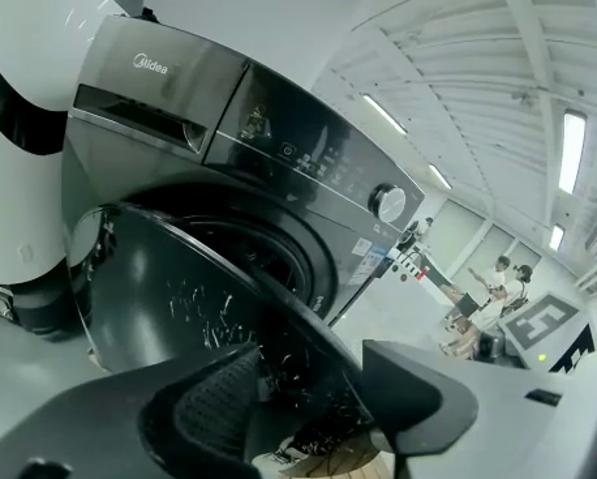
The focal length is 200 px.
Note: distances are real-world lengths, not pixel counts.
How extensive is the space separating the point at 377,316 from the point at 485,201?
4385 mm

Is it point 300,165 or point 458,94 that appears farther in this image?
point 458,94

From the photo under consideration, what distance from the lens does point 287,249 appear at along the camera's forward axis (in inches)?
13.00

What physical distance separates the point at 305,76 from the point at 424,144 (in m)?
3.736

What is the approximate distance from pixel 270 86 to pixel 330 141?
0.103m

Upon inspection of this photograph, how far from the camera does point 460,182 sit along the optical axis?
13.302 ft

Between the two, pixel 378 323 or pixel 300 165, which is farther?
pixel 378 323

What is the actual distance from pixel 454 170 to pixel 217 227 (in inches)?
215.32

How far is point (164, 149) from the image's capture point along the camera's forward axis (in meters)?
0.200

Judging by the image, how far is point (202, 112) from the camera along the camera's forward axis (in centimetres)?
19.2

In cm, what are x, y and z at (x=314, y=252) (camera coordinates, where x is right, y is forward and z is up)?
(2.9, 34.6, -2.3)

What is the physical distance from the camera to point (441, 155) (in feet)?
12.080

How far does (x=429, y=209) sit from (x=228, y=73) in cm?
637.1

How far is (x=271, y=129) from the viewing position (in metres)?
0.224

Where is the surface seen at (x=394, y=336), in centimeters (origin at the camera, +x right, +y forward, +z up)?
(131.0, 237.4, -133.7)

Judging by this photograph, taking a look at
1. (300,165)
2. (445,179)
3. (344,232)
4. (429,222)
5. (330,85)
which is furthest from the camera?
(429,222)

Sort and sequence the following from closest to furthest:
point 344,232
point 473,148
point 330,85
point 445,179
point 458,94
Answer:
point 344,232, point 458,94, point 473,148, point 330,85, point 445,179

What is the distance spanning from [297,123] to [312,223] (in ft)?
0.484

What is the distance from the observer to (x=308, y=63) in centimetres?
131.8

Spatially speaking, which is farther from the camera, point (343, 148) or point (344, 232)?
point (344, 232)

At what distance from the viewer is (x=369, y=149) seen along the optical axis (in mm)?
274

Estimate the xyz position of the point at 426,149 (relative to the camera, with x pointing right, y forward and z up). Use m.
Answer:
(2.985, 3.886, 2.149)

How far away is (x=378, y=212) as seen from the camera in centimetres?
32.1
